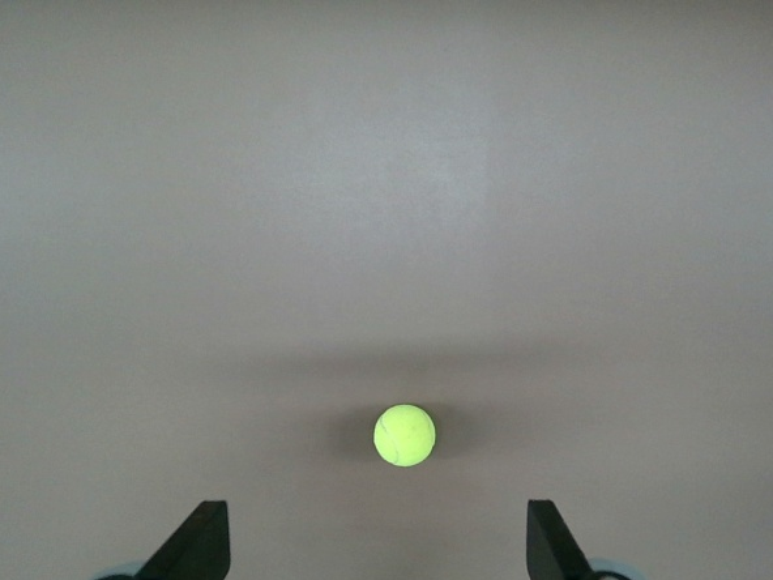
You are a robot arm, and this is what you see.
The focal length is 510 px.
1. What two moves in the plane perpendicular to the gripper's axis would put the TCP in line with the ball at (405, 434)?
Right: 0.4 cm and down: 8.3 cm
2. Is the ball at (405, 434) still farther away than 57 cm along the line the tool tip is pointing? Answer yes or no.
No
